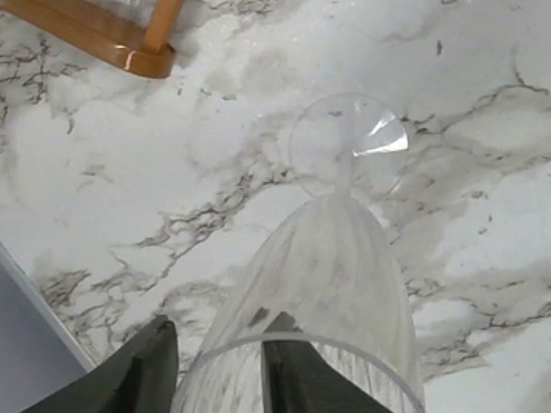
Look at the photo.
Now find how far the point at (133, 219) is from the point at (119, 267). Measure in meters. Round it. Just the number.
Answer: 0.03
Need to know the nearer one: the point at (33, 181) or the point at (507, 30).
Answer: point at (507, 30)
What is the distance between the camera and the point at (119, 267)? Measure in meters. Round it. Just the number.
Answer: 0.36
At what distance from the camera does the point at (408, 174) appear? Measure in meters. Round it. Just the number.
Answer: 0.31
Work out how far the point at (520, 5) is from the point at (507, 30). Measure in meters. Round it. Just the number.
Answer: 0.01
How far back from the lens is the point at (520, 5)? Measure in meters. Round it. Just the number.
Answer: 0.27
